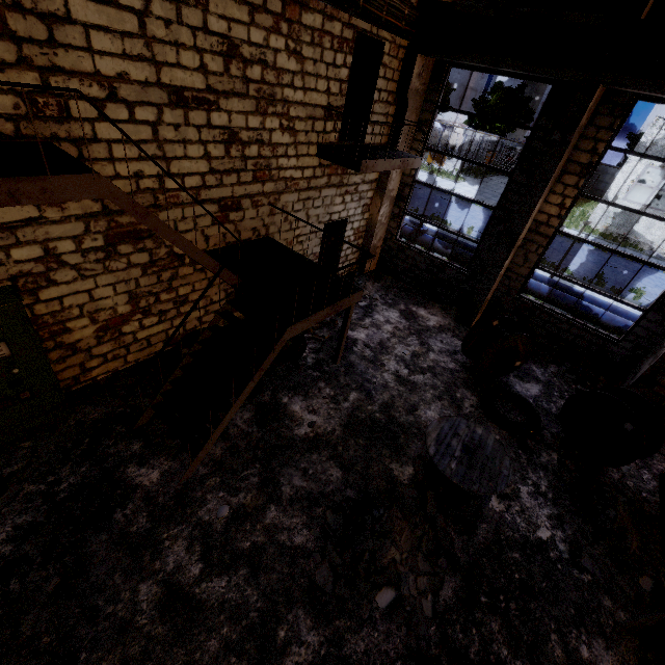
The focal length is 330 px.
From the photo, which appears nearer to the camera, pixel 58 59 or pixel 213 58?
pixel 58 59

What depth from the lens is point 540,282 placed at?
13.4 meters

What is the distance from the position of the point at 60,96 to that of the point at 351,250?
28.4 feet

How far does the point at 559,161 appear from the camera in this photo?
779 centimetres

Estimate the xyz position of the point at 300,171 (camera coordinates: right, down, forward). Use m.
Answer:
(-0.77, -3.91, 8.10)

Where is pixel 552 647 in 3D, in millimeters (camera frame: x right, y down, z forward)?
(3047, 4372, 4609)

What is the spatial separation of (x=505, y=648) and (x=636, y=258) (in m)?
8.81

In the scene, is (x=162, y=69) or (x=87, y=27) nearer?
(x=87, y=27)

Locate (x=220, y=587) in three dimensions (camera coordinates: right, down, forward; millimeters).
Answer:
(-1506, 3440, 4484)

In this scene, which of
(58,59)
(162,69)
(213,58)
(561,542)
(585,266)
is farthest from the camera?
(585,266)

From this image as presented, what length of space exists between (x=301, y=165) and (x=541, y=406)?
336 inches

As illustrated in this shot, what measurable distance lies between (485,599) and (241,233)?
8088mm

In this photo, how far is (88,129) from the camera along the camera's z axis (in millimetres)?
4660

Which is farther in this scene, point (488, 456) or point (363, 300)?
point (363, 300)

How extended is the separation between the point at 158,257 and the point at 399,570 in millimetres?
6785

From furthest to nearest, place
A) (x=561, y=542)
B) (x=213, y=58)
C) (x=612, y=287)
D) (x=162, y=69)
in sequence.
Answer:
(x=612, y=287)
(x=561, y=542)
(x=213, y=58)
(x=162, y=69)

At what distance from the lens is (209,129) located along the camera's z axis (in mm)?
5922

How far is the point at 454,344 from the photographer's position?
1002 cm

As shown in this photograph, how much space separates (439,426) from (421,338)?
3.98m

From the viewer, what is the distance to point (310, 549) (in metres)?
5.01

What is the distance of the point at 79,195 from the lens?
12.4 feet

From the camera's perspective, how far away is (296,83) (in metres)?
6.79

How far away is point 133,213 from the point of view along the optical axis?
4.32 metres
